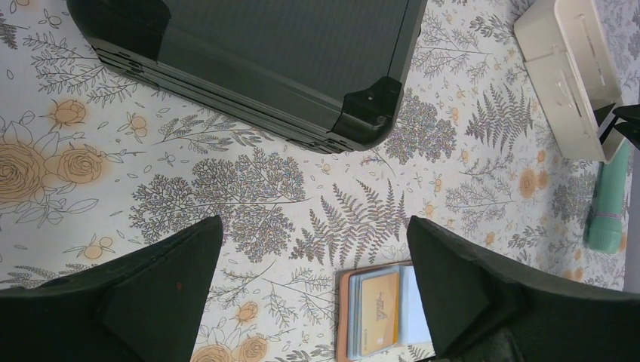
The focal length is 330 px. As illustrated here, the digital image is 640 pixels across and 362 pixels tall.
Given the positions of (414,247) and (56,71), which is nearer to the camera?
(414,247)

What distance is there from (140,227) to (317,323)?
198 mm

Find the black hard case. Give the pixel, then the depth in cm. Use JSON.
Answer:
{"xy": [249, 60], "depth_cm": 19.2}

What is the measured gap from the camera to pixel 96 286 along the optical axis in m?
0.069

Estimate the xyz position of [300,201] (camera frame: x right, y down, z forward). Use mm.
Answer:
(-21, 17, 327)

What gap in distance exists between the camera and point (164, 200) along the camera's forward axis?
0.882 ft

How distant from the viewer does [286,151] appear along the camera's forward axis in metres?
0.317

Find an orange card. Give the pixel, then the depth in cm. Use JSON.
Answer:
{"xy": [377, 309], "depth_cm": 36.2}

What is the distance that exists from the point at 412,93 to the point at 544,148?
0.291m

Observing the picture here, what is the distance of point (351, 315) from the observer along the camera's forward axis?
0.350m

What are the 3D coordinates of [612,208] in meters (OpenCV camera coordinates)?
(0.522, 0.043, 0.576)

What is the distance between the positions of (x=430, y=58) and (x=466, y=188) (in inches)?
6.98

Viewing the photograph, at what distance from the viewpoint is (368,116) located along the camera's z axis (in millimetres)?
224

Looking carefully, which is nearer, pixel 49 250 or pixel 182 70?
pixel 182 70

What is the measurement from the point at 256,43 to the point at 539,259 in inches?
22.13

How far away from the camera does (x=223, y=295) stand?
0.296m

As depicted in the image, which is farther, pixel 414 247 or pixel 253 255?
pixel 253 255

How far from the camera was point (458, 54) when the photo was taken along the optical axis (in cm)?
42.0

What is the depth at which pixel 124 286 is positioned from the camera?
0.074 m
